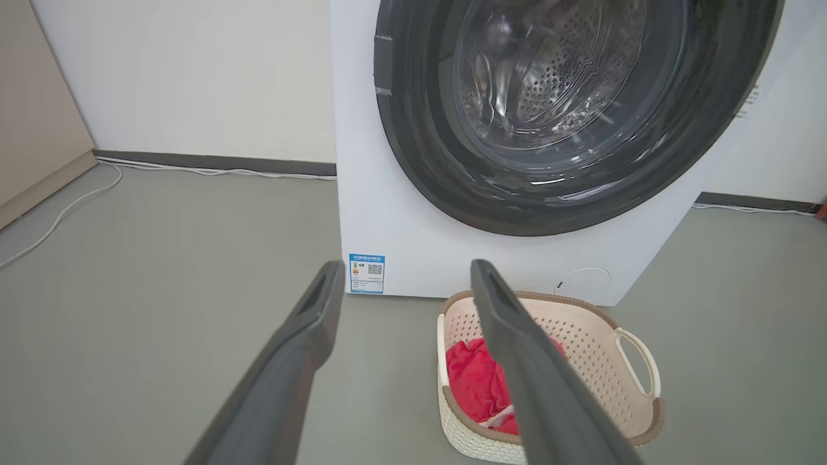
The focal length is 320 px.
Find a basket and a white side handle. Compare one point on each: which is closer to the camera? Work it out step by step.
Basket: pixel (572, 320), depth ≈ 57.9 cm
White side handle: pixel (653, 394), depth ≈ 43.1 cm
Comparison: 43.1 < 57.9
Answer: white side handle
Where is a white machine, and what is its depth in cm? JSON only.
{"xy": [535, 112], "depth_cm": 50.4}
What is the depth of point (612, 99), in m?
0.48
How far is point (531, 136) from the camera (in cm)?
52.3
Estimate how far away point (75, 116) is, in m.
1.03
